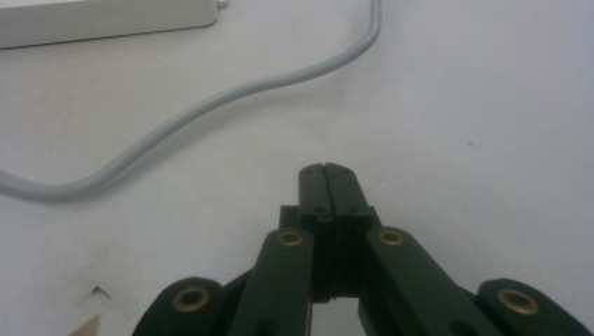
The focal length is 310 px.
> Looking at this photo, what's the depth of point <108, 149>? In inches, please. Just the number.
6.6
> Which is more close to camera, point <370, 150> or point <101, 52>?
point <370, 150>
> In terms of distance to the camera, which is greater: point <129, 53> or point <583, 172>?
point <129, 53>
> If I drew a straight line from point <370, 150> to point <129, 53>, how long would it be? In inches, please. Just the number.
6.9
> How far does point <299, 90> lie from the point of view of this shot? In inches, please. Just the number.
7.6
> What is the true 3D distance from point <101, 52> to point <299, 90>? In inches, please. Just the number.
5.6
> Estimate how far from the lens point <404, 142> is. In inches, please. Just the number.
6.8
